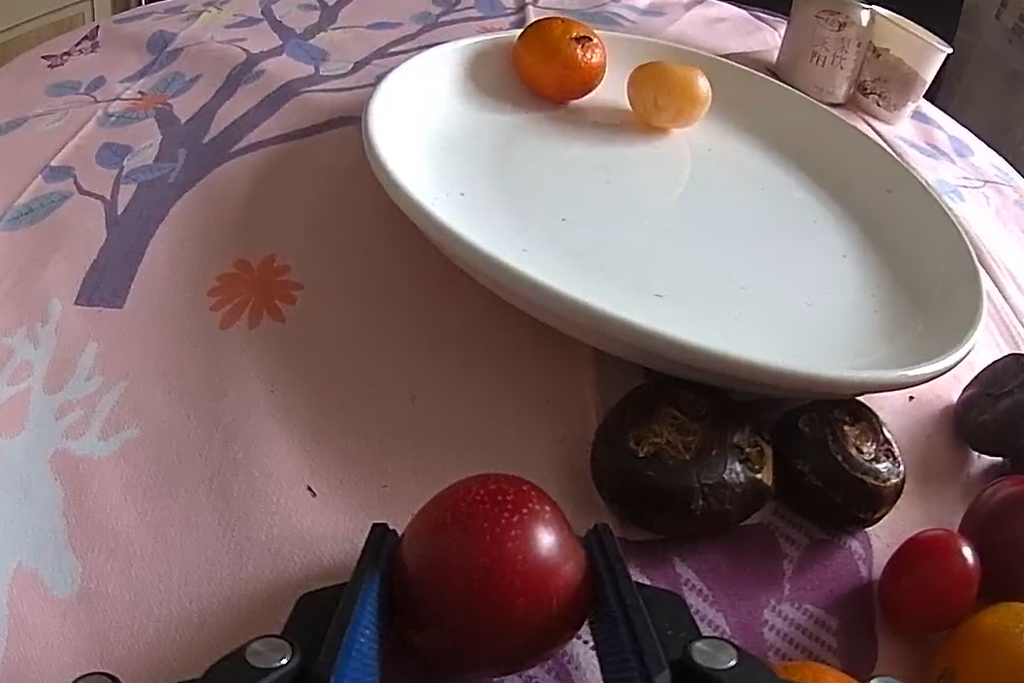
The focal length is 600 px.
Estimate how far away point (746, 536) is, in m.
0.14
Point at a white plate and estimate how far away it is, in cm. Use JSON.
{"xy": [763, 248], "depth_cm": 21.2}
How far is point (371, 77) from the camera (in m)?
0.29
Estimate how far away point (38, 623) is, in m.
0.11
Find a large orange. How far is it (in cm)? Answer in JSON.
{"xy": [558, 56], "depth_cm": 24.5}
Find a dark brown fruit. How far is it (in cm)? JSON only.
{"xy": [677, 459], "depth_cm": 13.3}
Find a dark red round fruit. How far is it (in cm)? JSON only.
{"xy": [488, 595], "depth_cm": 9.5}
